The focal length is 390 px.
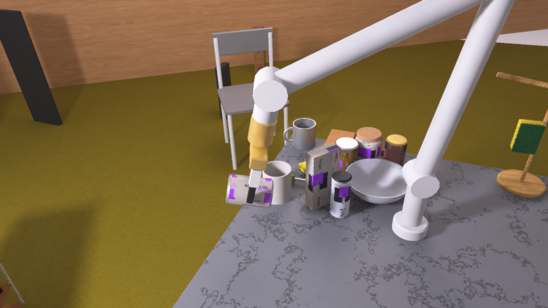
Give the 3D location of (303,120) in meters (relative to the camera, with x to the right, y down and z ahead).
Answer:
(0.107, -0.122, 1.416)

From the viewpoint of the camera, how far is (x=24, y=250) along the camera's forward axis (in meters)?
2.139

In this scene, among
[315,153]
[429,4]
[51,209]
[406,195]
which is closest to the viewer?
[429,4]

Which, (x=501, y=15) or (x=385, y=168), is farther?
(x=385, y=168)

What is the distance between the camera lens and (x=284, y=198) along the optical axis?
113.9cm

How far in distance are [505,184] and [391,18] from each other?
747 mm

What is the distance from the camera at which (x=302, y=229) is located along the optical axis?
1.056 meters

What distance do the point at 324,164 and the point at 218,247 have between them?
36.0 cm

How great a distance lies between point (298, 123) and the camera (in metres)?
1.416

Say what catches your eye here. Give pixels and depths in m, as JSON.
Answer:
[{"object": "sponge", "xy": [527, 136], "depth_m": 1.023}, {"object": "mug", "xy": [279, 183], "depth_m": 1.102}, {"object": "bowl", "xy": [377, 180], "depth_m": 1.217}]

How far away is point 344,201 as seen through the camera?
105.2cm

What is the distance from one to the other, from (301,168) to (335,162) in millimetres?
211

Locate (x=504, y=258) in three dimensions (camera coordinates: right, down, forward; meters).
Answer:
(0.568, 0.258, 0.949)

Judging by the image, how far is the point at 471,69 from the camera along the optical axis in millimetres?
770

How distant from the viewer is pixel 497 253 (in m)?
0.963

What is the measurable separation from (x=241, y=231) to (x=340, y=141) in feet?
1.408

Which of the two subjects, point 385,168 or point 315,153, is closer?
point 315,153

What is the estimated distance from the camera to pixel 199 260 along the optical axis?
2041mm
